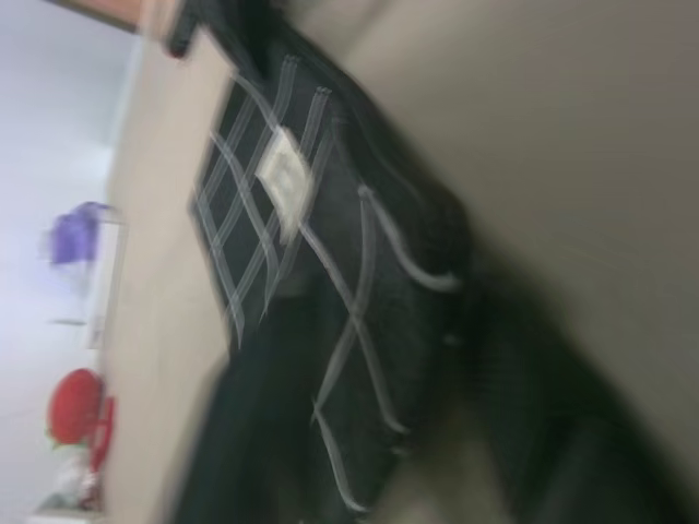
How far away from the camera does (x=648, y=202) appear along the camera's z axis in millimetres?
75

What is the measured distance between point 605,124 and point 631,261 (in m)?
0.027

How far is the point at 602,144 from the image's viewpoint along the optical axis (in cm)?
8.2

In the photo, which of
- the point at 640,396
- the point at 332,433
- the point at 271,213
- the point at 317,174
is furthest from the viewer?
the point at 271,213

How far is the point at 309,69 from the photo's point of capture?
0.140 m

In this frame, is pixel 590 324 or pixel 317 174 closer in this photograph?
pixel 590 324

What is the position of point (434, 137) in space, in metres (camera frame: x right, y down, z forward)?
(0.024, -0.036, 0.120)

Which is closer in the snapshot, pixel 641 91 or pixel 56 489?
pixel 641 91

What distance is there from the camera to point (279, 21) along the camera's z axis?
0.514 feet

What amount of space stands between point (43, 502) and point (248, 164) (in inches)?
22.15

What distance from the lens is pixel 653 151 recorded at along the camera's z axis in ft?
0.246

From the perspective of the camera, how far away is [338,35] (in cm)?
17.1

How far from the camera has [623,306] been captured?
76mm

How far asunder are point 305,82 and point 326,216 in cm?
5.4

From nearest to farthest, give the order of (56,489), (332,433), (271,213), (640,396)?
(640,396) < (332,433) < (271,213) < (56,489)

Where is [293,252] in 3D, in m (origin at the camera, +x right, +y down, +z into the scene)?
(-0.017, -0.003, 0.133)

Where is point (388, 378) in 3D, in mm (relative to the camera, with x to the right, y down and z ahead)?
(8, 23, 85)

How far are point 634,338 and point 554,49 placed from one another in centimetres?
6.3

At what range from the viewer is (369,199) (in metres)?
0.096

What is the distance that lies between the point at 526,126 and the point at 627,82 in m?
0.021

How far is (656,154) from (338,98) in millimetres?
82

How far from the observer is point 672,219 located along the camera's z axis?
7.2 centimetres

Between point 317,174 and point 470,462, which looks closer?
point 470,462
